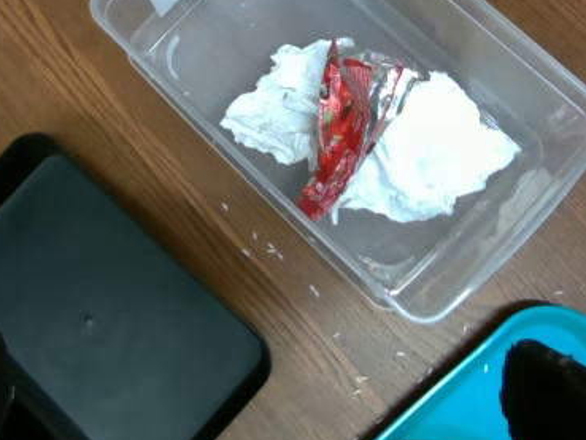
Q1. In gripper-forward terms, how far away is the napkin at <432, 153> from the tips?
A1. 296 mm

Q2. Please report the left/right offset of the napkin at <432, 153> from the gripper.
A2. right: 134 mm

